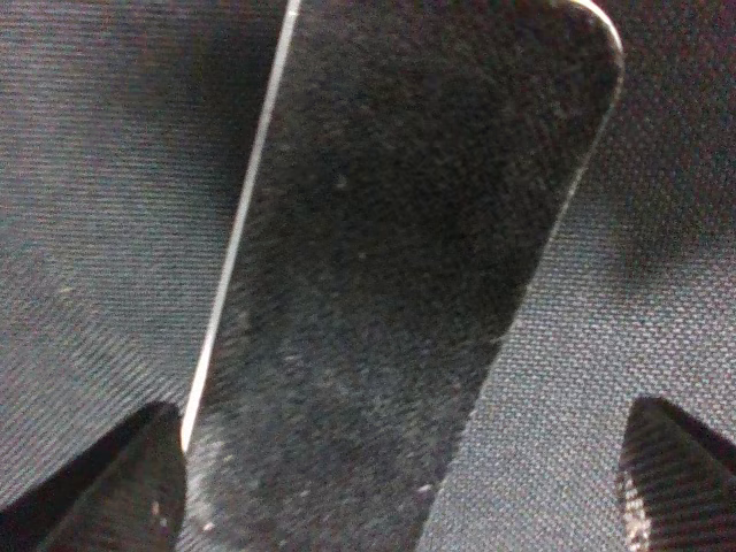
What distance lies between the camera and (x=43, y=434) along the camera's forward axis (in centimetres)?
18.4

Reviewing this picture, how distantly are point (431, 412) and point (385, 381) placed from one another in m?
0.01

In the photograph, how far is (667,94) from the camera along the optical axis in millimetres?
141

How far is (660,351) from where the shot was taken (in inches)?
6.43

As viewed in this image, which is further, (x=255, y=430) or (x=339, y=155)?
(x=255, y=430)

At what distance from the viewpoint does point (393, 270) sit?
0.404 feet

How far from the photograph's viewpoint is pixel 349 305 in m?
0.13

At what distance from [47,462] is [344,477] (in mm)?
93

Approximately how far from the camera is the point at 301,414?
136mm

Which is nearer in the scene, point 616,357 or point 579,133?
point 579,133

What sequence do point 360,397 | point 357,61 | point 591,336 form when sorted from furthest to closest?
point 591,336
point 360,397
point 357,61

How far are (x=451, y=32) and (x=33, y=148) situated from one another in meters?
0.10

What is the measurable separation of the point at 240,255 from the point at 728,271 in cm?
10.7

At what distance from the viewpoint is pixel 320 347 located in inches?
5.13

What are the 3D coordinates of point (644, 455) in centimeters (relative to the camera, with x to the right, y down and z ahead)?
(4.0, 2.6, 10.1)

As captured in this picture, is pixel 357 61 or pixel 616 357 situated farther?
pixel 616 357

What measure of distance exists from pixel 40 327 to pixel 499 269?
112mm

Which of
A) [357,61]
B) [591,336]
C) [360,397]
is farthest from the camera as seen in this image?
[591,336]

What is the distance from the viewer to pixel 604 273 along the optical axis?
156 millimetres

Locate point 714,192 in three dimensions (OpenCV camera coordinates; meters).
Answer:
(0.073, -0.017, 0.148)

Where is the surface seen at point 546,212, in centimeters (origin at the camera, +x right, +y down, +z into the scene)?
(3.0, -1.0, 11.9)

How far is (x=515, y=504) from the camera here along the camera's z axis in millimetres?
183
